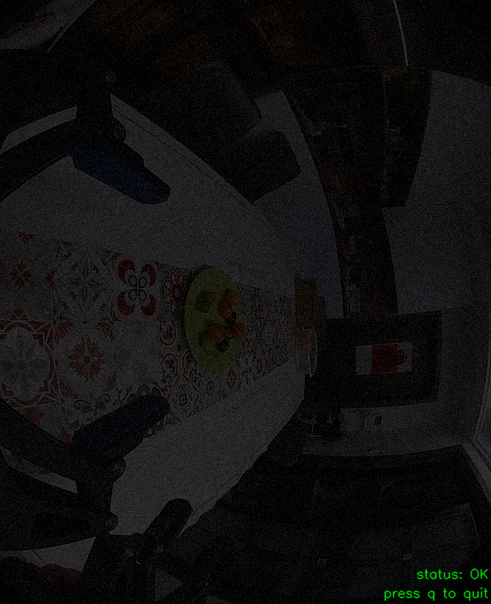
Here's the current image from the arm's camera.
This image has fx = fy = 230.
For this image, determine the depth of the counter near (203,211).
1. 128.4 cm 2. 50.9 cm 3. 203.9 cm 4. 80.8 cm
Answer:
2.
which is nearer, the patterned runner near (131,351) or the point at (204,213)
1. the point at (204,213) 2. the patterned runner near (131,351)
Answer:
2.
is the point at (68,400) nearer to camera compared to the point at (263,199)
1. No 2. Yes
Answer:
2.
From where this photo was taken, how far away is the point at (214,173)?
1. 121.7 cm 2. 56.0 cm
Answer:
2.
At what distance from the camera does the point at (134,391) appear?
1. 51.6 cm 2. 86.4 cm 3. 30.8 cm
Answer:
3.
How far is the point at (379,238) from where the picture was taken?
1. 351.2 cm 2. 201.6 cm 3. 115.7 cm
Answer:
2.
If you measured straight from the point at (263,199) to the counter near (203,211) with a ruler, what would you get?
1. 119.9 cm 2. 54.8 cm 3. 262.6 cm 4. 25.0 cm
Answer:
1.
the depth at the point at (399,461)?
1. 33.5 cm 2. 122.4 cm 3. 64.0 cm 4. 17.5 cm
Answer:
2.
